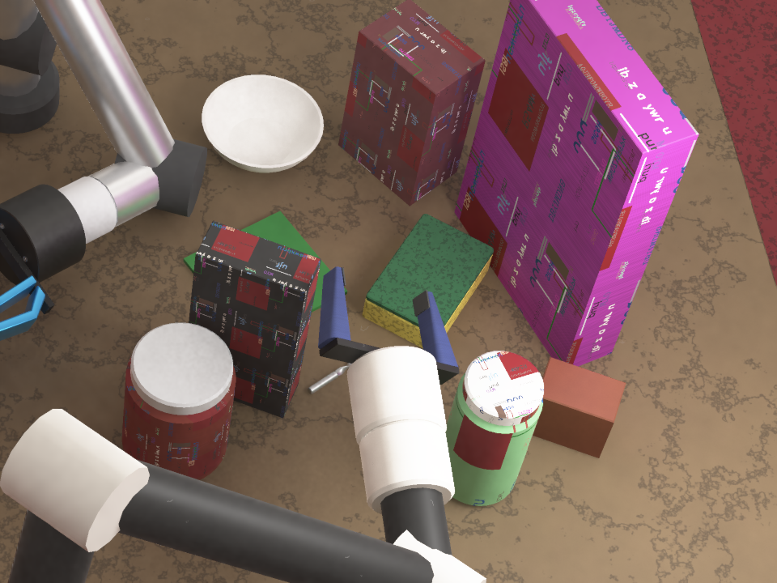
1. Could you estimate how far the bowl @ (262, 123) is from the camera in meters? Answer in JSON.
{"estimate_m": 1.92}
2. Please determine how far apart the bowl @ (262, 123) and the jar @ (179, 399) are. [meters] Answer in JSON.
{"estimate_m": 0.41}
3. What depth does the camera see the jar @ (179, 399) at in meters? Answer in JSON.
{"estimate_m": 1.59}
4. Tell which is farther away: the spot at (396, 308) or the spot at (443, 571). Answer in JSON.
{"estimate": "spot at (396, 308)"}
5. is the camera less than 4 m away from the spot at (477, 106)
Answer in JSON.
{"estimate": true}
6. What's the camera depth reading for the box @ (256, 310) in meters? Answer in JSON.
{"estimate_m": 1.63}
